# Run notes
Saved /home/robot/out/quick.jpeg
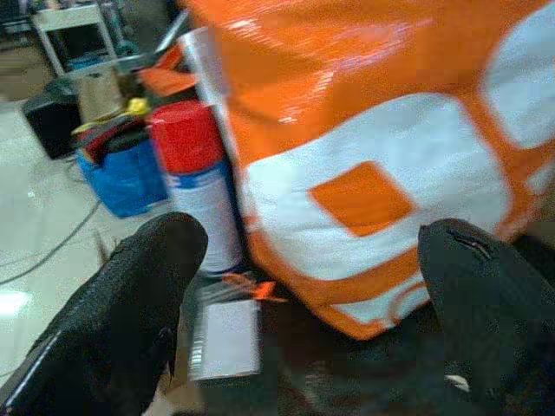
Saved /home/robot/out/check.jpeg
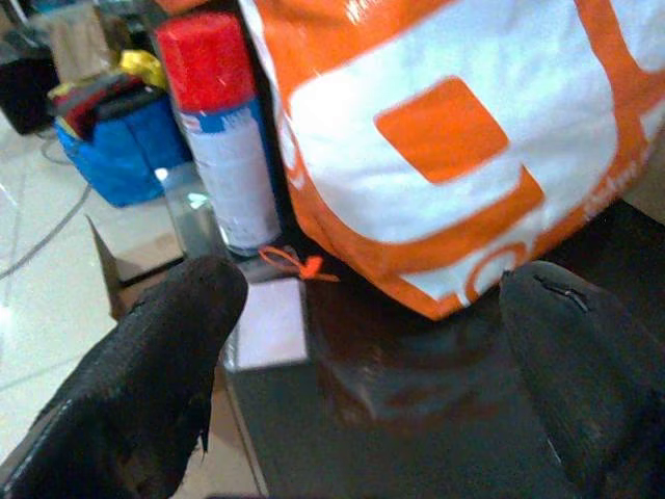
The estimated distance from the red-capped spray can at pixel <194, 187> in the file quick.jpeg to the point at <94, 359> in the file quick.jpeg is 270 millimeters.
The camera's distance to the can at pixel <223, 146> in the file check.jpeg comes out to 315 millimeters.
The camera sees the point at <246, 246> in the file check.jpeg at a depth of 386 millimeters.
